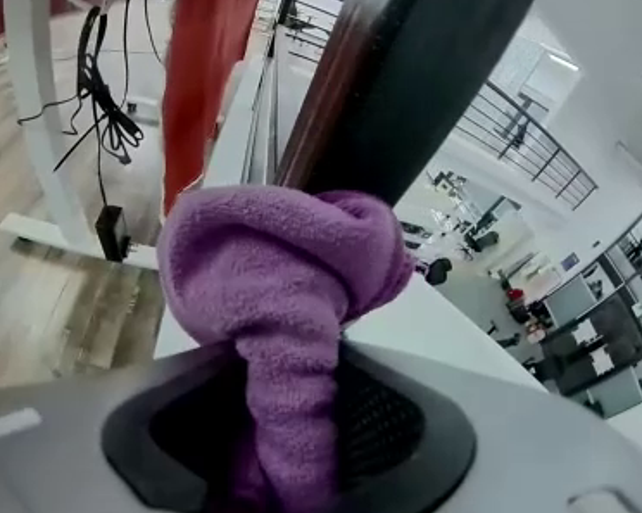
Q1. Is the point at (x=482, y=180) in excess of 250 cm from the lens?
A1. Yes.

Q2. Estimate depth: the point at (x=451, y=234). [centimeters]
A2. Maybe 508.1 cm.

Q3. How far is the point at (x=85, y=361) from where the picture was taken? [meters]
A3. Somewhere near 0.468 m.

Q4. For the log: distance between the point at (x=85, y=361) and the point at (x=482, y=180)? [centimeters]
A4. Approximately 462.1 cm.

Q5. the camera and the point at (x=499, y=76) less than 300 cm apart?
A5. No.

